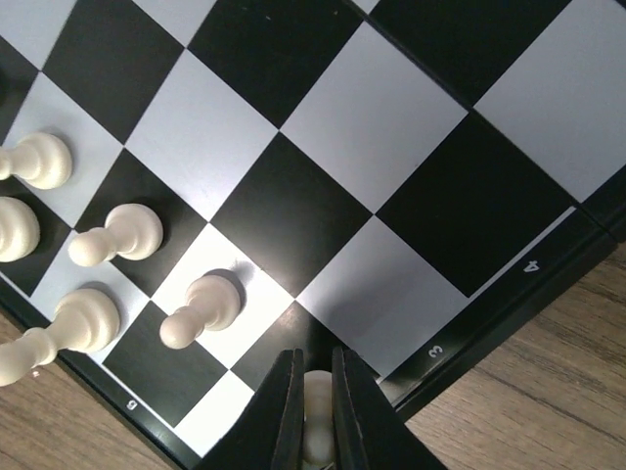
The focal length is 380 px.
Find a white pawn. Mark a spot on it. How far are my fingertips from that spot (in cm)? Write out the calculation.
Where the fingertips would meet: at (317, 372), depth ≈ 9.5 cm
White pawn: at (131, 234), depth ≈ 10.0 cm
Ahead = object depth - fingertip depth = 10.0 - 9.5 = 0.5 cm
Right of the fingertips ≈ -4.9 cm
Down from the fingertips ≈ -3.5 cm
Distance = sqrt(ahead^2 + right^2 + down^2) = sqrt(0.5^2 + (-4.9)^2 + (-3.5)^2) = 6.0 cm
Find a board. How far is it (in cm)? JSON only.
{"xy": [401, 168], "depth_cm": 9.1}
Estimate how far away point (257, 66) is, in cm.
9.2
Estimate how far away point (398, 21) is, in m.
0.08
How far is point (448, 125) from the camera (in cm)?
8.7
